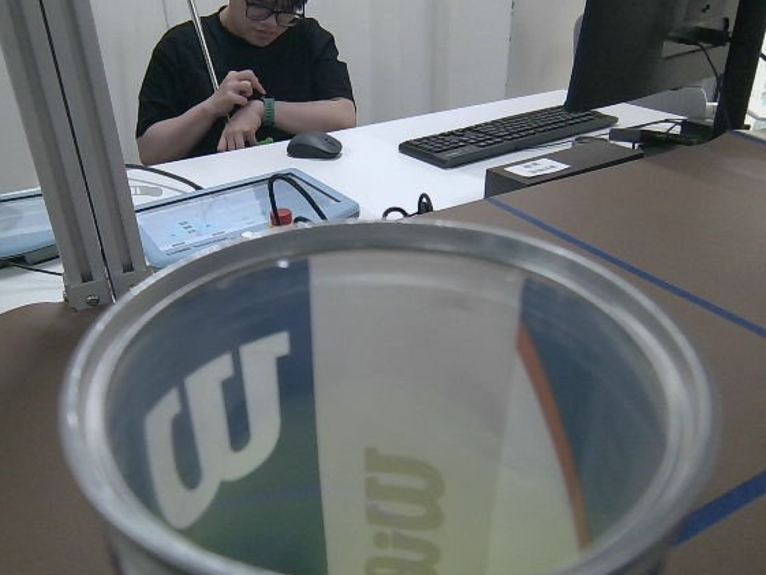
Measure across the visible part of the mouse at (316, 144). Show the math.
Real size ≈ 10.1 cm
Edge pixels: (288, 143), (342, 146)
Size in pixels = √((342 − 288)² + (146 − 143)²) = 54 px
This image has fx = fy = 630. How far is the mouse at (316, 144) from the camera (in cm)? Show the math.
Distance = focal length × real size / size in pixels = 630 × 10.1 / 54 = 117.8 cm
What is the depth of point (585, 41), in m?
0.794
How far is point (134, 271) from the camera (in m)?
0.517
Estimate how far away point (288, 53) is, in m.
1.555
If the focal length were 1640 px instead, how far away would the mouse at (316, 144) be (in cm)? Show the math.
Distance = focal length × real size / size in pixels = 1640 × 10.1 / 54 = 306.7 cm
